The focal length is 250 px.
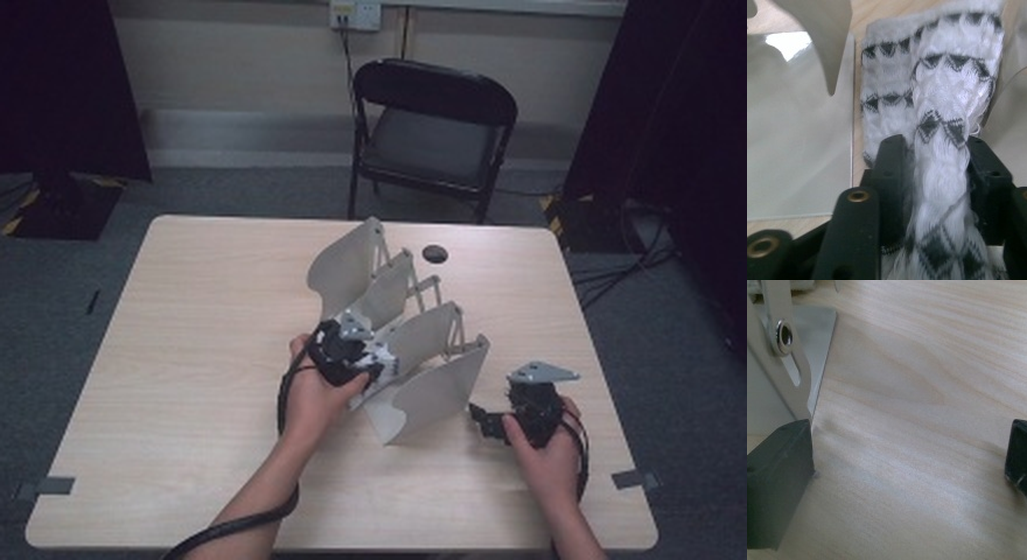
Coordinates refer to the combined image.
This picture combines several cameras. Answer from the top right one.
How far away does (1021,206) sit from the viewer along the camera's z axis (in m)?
0.063

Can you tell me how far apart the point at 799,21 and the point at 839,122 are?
0.236 feet

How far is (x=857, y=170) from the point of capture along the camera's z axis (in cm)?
14.2

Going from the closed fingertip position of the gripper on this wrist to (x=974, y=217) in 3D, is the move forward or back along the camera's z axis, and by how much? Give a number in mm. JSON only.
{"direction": "back", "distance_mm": 36}

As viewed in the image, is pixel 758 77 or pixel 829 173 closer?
pixel 829 173

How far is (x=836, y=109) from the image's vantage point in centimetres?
16.1

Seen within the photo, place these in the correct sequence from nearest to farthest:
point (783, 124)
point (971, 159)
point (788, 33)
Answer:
point (971, 159)
point (783, 124)
point (788, 33)

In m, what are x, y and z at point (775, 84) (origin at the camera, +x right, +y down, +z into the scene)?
(-0.072, -0.036, 0.170)

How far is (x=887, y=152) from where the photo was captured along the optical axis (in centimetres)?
9.1

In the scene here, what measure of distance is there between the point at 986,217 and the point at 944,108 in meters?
0.039

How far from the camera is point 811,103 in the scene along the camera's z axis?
163mm

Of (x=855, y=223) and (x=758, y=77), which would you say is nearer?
(x=855, y=223)

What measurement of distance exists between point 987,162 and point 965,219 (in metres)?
0.019

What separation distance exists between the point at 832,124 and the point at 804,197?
4.6 cm

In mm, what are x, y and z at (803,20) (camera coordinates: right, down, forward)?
(-30, -44, 95)

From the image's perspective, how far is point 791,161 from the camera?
5.69 inches

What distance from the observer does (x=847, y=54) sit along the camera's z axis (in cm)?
18.3

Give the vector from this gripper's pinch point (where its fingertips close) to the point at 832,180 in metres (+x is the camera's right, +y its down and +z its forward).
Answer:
(-0.047, 0.014, 0.027)

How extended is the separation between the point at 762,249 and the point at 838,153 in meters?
0.091

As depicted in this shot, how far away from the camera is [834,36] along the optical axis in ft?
0.435

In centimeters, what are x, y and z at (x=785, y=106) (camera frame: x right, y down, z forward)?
(-6.3, -2.1, 16.2)

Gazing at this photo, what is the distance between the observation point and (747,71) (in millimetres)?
175

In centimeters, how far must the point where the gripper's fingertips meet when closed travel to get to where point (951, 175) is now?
3.4

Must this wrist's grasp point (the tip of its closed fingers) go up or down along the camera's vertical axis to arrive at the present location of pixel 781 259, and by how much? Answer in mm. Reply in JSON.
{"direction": "down", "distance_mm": 17}

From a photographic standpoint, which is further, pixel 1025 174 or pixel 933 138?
pixel 1025 174

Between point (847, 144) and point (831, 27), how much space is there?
0.205 ft

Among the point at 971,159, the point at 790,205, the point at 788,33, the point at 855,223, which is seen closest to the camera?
the point at 855,223
